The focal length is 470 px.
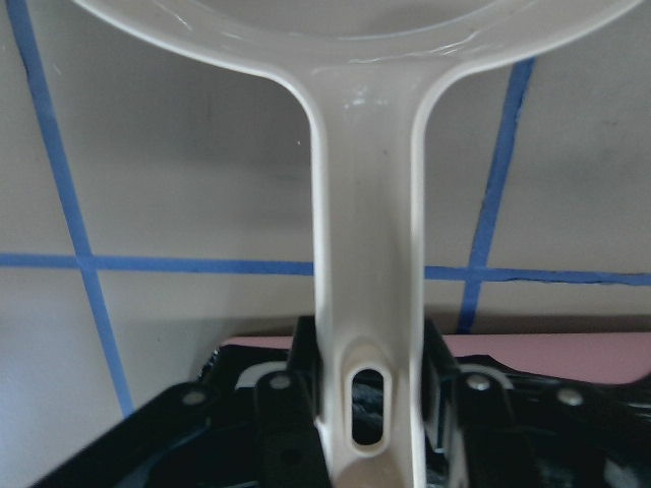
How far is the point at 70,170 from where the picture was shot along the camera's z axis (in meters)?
0.247

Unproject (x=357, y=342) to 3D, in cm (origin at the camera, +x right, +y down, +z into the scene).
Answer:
(0.9, 3.1, 14.6)

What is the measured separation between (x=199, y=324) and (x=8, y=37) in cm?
17.7

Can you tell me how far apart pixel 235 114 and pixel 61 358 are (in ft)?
0.644

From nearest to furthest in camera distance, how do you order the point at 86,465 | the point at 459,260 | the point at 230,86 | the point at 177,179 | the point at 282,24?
the point at 86,465
the point at 282,24
the point at 230,86
the point at 177,179
the point at 459,260

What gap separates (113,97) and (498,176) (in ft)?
0.653

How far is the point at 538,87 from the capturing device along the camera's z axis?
0.228 m

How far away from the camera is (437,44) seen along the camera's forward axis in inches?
5.86

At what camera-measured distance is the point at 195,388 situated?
10.5 cm

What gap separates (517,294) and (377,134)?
179mm

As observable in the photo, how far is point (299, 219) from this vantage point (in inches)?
10.17

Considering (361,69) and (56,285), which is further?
(56,285)

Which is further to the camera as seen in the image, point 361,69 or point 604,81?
point 604,81

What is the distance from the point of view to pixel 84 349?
29.6cm

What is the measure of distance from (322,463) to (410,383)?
6.4 cm

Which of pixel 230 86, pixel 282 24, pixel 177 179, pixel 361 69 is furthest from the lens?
pixel 177 179

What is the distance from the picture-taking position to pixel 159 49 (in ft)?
0.724

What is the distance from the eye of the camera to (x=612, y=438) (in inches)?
3.63

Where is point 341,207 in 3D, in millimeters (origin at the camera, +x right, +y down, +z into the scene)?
(3, -11, 144)

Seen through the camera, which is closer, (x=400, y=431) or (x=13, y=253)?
(x=400, y=431)

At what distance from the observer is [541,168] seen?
0.806 ft

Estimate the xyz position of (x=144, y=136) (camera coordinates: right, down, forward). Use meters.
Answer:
(-0.094, -0.054, 0.239)

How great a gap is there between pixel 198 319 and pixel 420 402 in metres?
0.183
